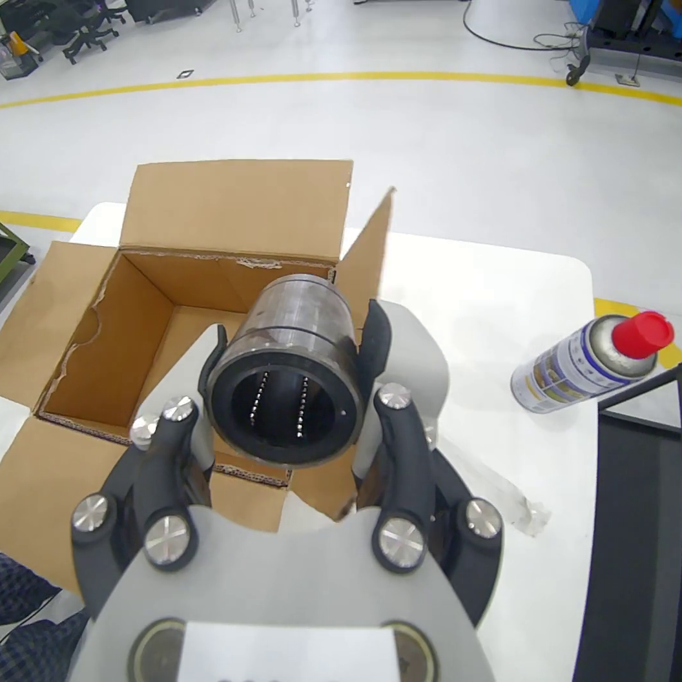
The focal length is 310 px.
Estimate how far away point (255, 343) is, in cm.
9.6
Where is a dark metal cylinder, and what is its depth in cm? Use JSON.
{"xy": [283, 398], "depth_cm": 11.2}
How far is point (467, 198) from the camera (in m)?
1.361
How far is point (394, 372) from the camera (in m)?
0.088
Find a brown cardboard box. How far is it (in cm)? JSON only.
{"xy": [103, 320], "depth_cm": 40.6}
